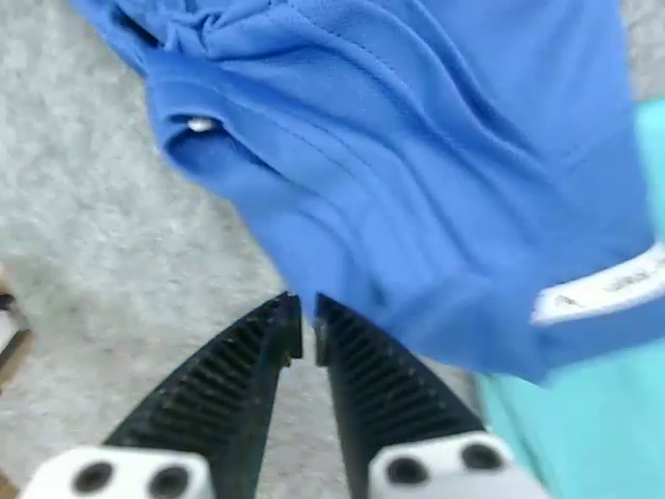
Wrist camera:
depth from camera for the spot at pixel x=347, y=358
Roughly 109 mm.
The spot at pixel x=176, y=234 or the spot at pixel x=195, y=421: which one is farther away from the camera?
My answer is the spot at pixel x=176, y=234.
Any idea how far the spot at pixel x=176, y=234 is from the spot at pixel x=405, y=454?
About 141 mm apart.
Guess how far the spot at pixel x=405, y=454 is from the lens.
It's roughly 76 mm from the lens.
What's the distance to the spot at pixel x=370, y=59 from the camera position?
136 mm.
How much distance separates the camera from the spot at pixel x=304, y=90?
Its depth is about 142 mm.
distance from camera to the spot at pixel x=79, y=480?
Close to 72 mm.
